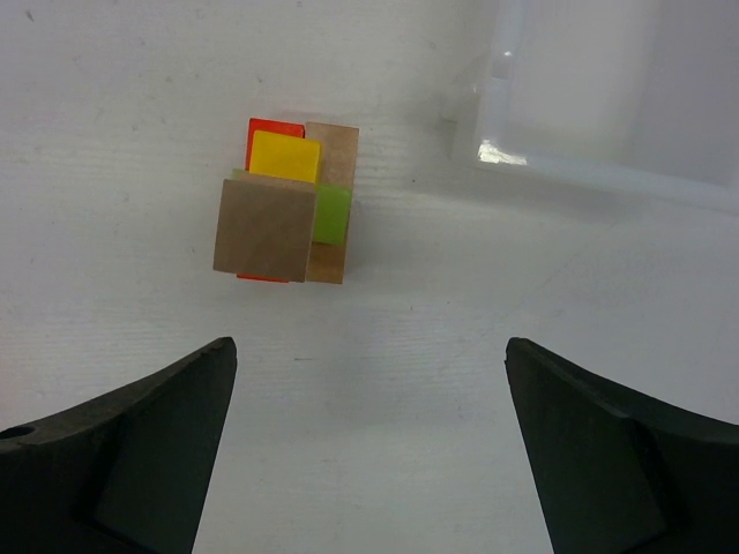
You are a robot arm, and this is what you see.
### With depth measured from the camera, does `depth(the lime green bar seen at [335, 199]) < depth(the plain brown block seen at [268, 212])` hold?
A: yes
B: no
B

### If you set aside whichever of the lime green bar and the plain brown block seen at [268, 212] is farther from the camera, is the plain brown block seen at [268, 212] what remains?
A: no
B: yes
B

